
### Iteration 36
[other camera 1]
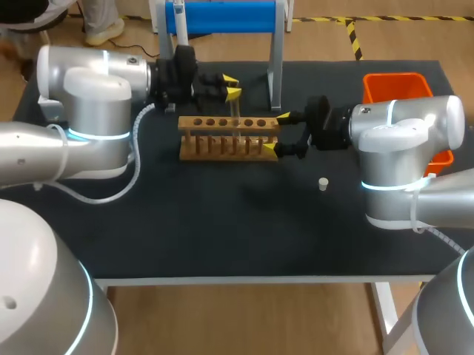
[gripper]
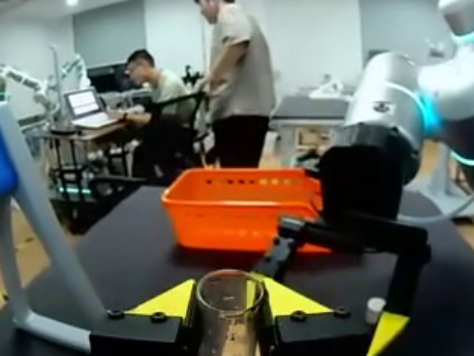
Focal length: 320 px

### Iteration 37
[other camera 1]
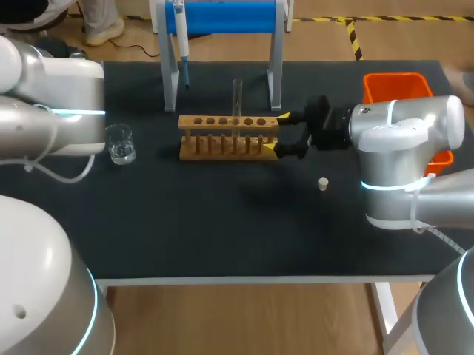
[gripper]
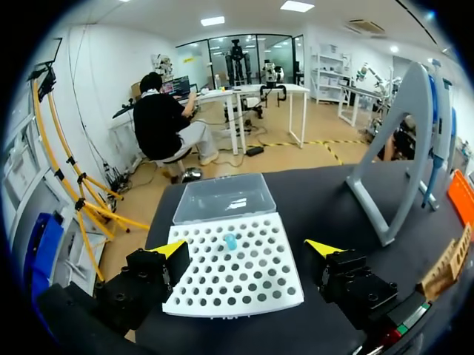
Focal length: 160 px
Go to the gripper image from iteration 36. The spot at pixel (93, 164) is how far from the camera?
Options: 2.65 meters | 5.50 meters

2.65 meters

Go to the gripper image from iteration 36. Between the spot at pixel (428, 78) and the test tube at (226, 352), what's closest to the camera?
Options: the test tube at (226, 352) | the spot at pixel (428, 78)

the test tube at (226, 352)

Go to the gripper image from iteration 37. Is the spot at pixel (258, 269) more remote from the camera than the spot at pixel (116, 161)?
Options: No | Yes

No

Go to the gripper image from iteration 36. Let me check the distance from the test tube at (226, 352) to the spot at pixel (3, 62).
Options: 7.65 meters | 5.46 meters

5.46 meters

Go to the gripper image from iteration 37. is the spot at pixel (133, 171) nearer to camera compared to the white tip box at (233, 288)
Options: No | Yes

No

